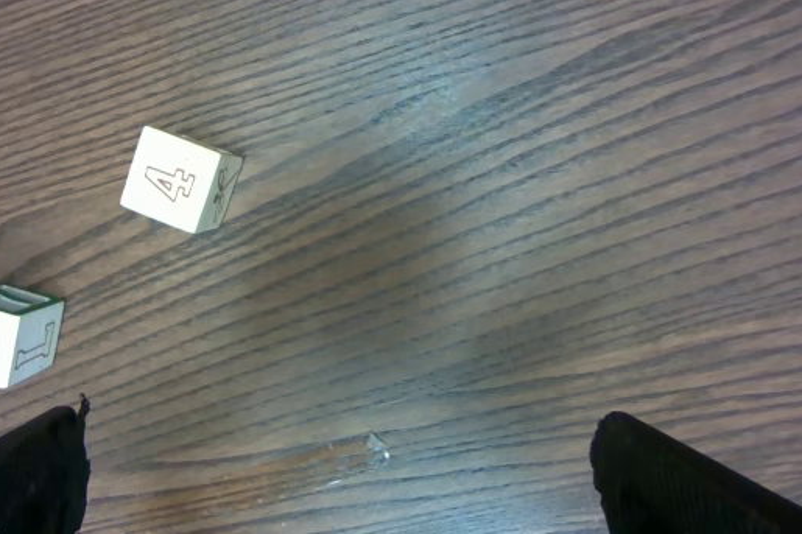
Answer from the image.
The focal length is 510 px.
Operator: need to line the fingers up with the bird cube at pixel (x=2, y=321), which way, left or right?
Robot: left
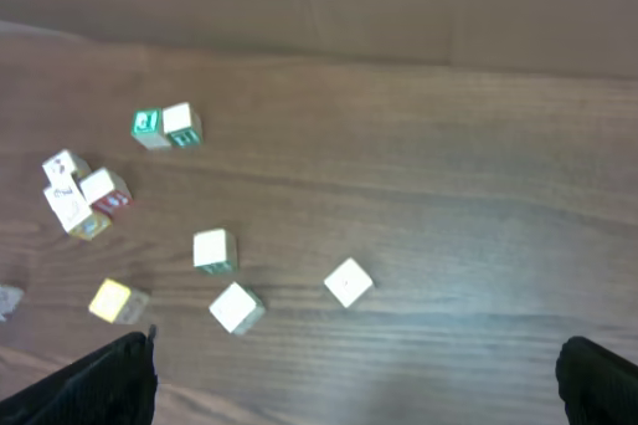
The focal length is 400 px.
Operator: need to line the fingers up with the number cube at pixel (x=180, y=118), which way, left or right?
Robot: left
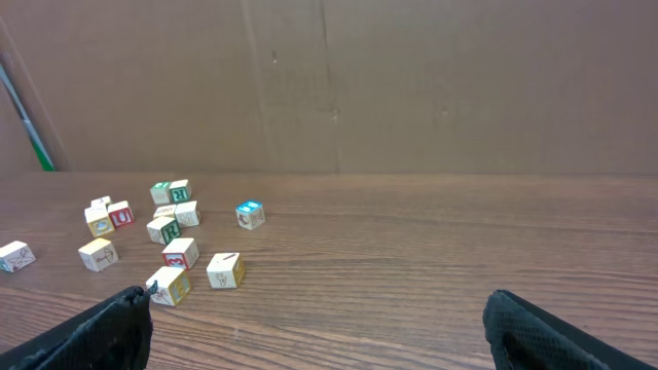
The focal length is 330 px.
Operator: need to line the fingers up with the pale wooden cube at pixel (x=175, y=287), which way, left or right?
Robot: left
